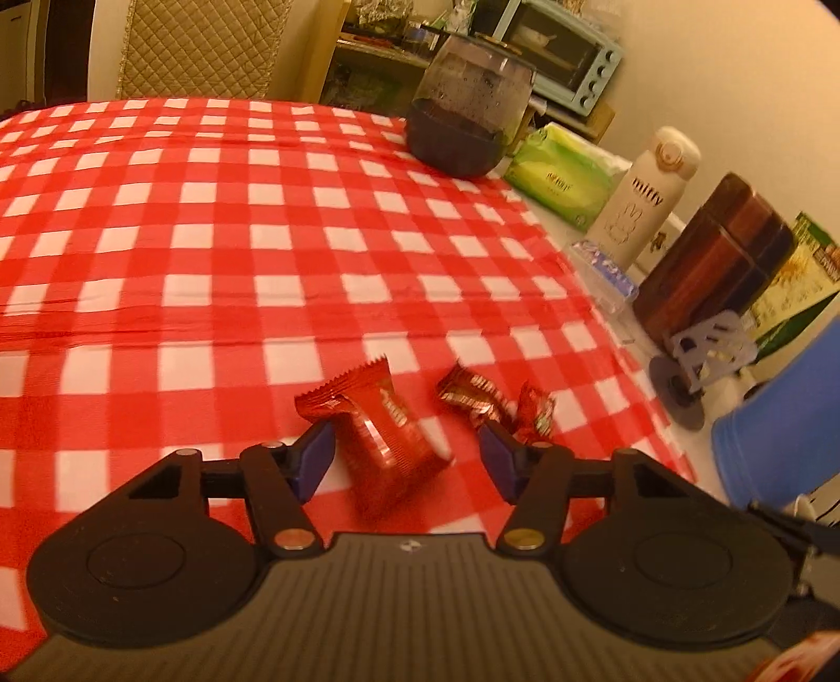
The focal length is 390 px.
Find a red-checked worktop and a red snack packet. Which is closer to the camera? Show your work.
Red-checked worktop: pixel (210, 252), depth: about 22.3 cm
Red snack packet: pixel (386, 446), depth: about 14.4 cm
Compare the depths: 14.4 < 22.3
Closer: red snack packet
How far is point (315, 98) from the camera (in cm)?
80.7
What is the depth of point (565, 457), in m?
0.09
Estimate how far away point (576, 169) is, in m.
0.45
